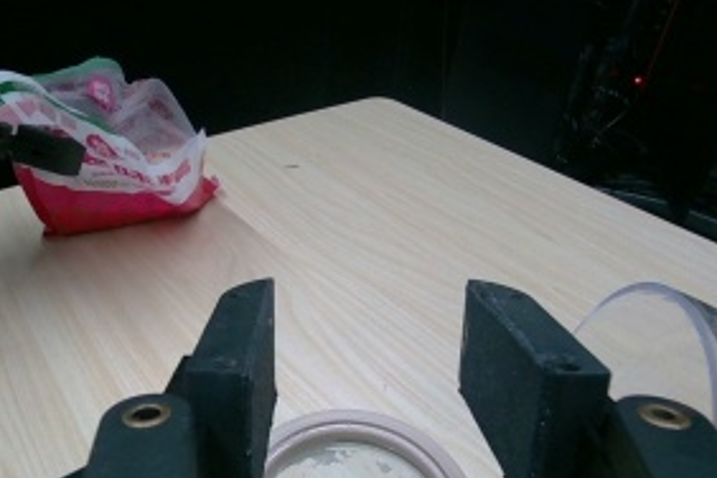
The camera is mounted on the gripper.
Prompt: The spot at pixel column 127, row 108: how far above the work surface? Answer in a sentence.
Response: Its height is 4.5 in.

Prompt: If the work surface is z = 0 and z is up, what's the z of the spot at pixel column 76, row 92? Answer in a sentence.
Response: Its height is 5.0 in.

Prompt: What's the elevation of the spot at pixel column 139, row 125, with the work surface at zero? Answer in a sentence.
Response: Its height is 4.0 in.

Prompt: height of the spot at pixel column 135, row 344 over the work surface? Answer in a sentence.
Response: It's 0.0 in up.

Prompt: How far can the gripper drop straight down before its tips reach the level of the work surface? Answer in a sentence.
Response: I'd estimate 6.8 in.

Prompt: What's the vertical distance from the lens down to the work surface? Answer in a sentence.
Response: It's 9.8 in up.

